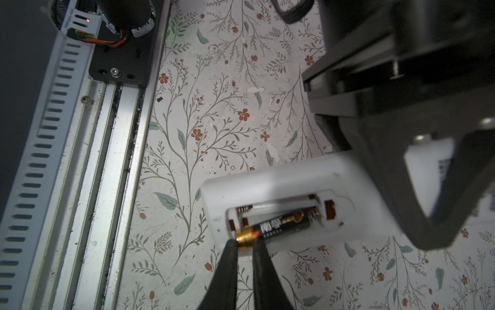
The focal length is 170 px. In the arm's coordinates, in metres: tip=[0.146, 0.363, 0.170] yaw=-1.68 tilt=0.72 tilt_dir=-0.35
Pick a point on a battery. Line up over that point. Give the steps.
Battery: at (283, 224)
Spot straight below the gripper: (243, 249)
Error right in the image ~ 0.022 m
Error up in the image ~ 0.011 m
Image right, in the arm's axes = (cos(yaw), sin(yaw)) = (cos(-1.68), sin(-1.68)) = (-0.109, -0.994)
Image up, in the arm's axes = (-sin(yaw), cos(yaw)) = (0.994, -0.109)
Move = error right * image right + error up * image up = 0.022 * (-0.109, -0.994) + 0.011 * (0.994, -0.109) = (0.009, -0.023) m
Target = tip + move = (0.146, 0.363) + (0.009, -0.023) = (0.155, 0.340) m
Distance to move = sqrt(0.009**2 + (-0.023)**2) = 0.025 m
Lined up to begin with (within 0.02 m)? 0.025 >= 0.02, so no
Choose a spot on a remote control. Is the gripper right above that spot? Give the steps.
Remote control: at (267, 181)
Spot straight below the gripper: (243, 249)
Error right in the image ~ 0.011 m
Error up in the image ~ 0.033 m
Image right, in the arm's axes = (cos(yaw), sin(yaw)) = (cos(-1.68), sin(-1.68)) = (-0.109, -0.994)
Image up, in the arm's axes = (-sin(yaw), cos(yaw)) = (0.994, -0.109)
Move = error right * image right + error up * image up = 0.011 * (-0.109, -0.994) + 0.033 * (0.994, -0.109) = (0.032, -0.015) m
Target = tip + move = (0.146, 0.363) + (0.032, -0.015) = (0.178, 0.348) m
Distance to move = sqrt(0.032**2 + (-0.015)**2) = 0.035 m
Lined up (within 0.02 m)? 0.035 >= 0.02, so no
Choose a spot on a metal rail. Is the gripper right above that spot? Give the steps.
Metal rail: at (118, 133)
Spot straight below the gripper: (243, 249)
Error right in the image ~ -0.141 m
Error up in the image ~ 0.101 m
Image right, in the arm's axes = (cos(yaw), sin(yaw)) = (cos(-1.68), sin(-1.68)) = (-0.109, -0.994)
Image up, in the arm's axes = (-sin(yaw), cos(yaw)) = (0.994, -0.109)
Move = error right * image right + error up * image up = -0.141 * (-0.109, -0.994) + 0.101 * (0.994, -0.109) = (0.116, 0.129) m
Target = tip + move = (0.146, 0.363) + (0.116, 0.129) = (0.262, 0.492) m
Distance to move = sqrt(0.116**2 + 0.129**2) = 0.173 m
Lined up (within 0.02 m)? 0.173 >= 0.02, so no
